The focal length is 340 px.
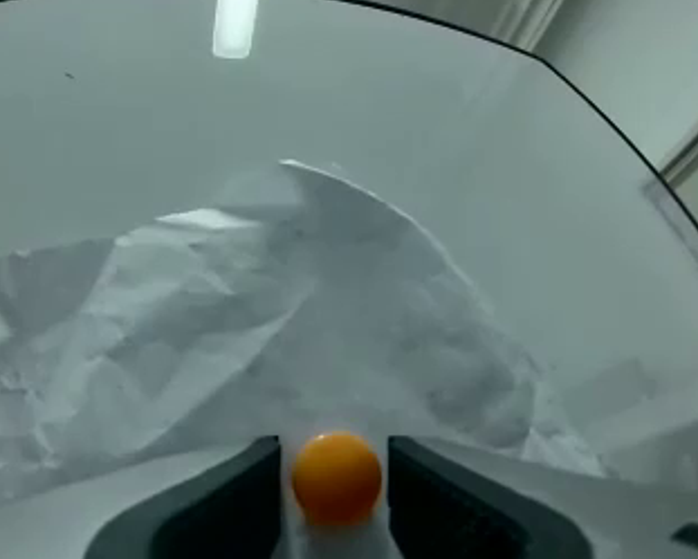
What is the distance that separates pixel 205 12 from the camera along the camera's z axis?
27.2 cm

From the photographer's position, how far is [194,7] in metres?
0.27

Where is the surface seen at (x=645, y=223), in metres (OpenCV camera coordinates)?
(0.330, -0.061, 0.309)

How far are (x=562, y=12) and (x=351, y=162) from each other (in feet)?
8.39

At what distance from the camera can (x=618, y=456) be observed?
141mm

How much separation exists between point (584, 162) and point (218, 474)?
0.43 meters

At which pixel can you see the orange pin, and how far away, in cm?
[340, 477], 10.8 cm

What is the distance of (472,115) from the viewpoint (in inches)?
11.42

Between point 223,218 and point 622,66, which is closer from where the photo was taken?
point 223,218

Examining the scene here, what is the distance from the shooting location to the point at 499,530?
0.05 metres

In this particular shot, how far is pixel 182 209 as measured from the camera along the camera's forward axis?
0.14 m

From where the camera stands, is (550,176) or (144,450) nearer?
(144,450)

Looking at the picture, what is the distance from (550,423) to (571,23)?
101.49 inches

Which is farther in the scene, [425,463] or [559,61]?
[559,61]

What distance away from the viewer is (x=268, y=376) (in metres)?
0.12

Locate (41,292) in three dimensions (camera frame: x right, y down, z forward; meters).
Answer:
(-0.114, 0.005, 0.099)

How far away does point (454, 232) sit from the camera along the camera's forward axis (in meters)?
0.19

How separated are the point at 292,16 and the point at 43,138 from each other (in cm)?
29.5
